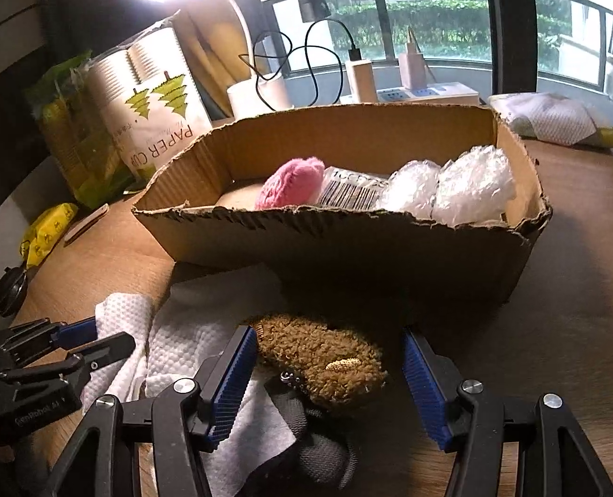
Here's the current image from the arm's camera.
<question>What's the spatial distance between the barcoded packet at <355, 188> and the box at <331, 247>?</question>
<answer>58 millimeters</answer>
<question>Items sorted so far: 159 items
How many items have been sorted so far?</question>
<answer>159 items</answer>
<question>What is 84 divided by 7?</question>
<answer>12</answer>
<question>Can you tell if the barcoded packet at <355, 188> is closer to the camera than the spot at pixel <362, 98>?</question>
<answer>Yes</answer>
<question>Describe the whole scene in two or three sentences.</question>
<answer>An open cardboard box on a wooden table holds a pink fuzzy item, something with a barcode and some clear bubble wrap. In front of it, a brown fuzzy item lies near white and dark cloths, between the dark jaws of a gripper. Behind the box are a package of paper cups, some cables and windows with greenery outside.</answer>
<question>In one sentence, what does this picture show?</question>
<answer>A robot gripper is positioned around a fuzzy brown item on a table, in front of an open cardboard box holding a few things.</answer>
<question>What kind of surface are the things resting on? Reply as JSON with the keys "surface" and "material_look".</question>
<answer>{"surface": "table", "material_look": "brown wood"}</answer>
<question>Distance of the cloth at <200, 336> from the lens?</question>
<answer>154 millimeters</answer>
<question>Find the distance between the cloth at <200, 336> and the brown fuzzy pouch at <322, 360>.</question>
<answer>84 millimeters</answer>
